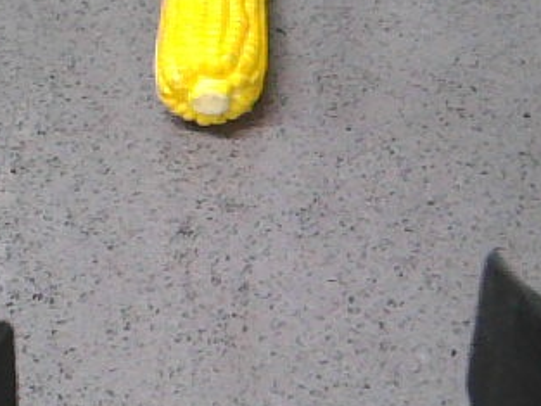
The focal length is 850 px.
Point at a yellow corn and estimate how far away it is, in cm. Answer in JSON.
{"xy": [213, 33], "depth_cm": 36.9}
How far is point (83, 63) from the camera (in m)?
0.425
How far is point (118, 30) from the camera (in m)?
0.442
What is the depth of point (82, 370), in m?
0.311
